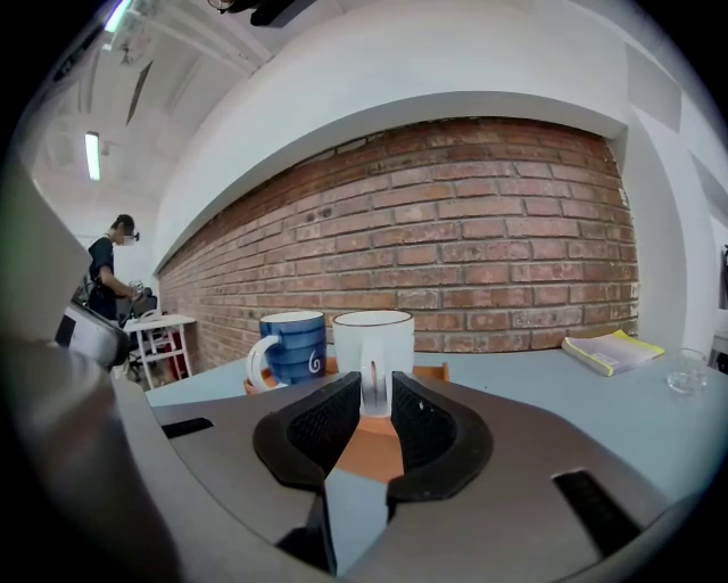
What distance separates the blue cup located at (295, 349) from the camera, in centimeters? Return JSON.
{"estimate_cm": 15.9}

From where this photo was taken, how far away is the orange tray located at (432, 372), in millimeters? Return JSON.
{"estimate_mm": 205}

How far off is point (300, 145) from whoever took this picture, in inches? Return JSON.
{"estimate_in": 17.2}

